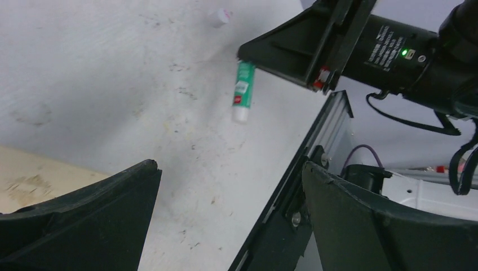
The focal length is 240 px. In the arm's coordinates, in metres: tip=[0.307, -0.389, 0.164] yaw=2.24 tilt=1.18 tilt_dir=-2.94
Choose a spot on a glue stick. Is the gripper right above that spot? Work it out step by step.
Glue stick: pixel (244, 81)
Where the gripper would land: (126, 161)
Offset right in the image ≈ 0.073 m
Offset up in the image ≈ 0.081 m
Image right, in the arm's axes = (cos(yaw), sin(yaw)) = (cos(2.24), sin(2.24)) = (-0.620, 0.784)
Image up, in the arm's axes = (-sin(yaw), cos(yaw)) = (-0.784, -0.620)
Move = offset right × image right + offset up × image up = 0.073 × (-0.620, 0.784) + 0.081 × (-0.784, -0.620) = (-0.109, 0.007) m
New position = tip + move = (0.307, -0.389) + (-0.109, 0.007) = (0.198, -0.382) m
Distance to move = √((-0.109)² + 0.007²) = 0.109 m
Lined up (within 0.02 m)? 0.109 ≥ 0.02, so no
